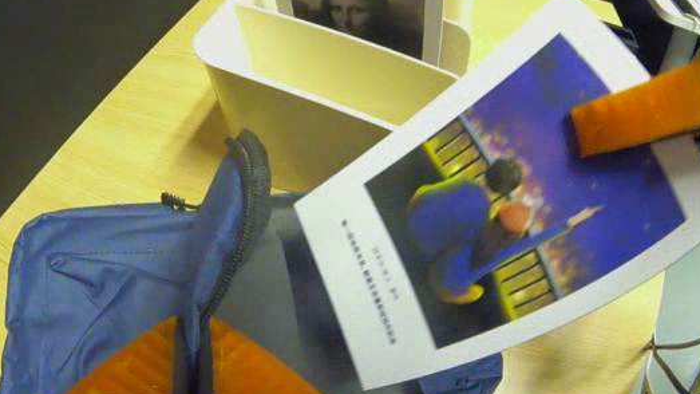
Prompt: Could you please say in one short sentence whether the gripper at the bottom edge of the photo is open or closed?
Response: The gripper is closed on the edge of the blue fabric.

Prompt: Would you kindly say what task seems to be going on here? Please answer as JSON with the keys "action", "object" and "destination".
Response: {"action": "put into", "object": "printed picture card", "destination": "blue bag"}

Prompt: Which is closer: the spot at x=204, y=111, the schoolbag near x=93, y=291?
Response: The schoolbag near x=93, y=291

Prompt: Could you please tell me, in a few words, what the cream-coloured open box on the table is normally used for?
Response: Holding or organising small items

